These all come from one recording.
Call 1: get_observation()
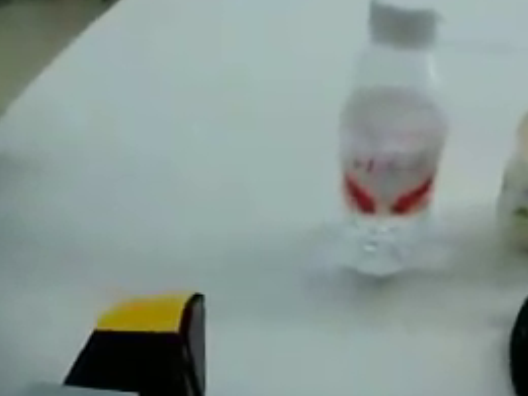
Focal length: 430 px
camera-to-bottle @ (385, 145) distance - 20 cm.
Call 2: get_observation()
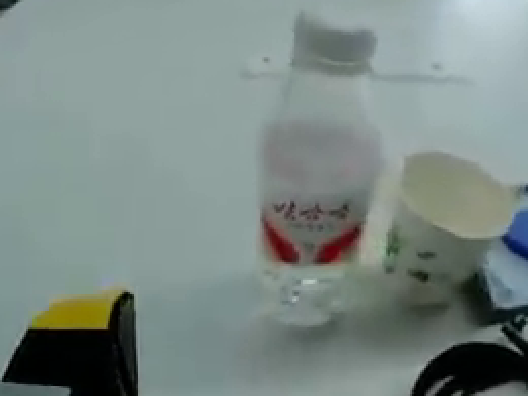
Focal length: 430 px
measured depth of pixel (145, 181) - 34 cm.
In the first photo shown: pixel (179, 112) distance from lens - 42 cm.
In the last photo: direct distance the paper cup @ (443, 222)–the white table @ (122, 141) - 29 cm.
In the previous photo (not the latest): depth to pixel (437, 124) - 20 cm.
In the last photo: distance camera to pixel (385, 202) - 34 cm.
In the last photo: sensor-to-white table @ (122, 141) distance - 38 cm.
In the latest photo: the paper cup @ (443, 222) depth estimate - 21 cm.
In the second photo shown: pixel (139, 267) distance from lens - 28 cm.
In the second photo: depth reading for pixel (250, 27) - 60 cm.
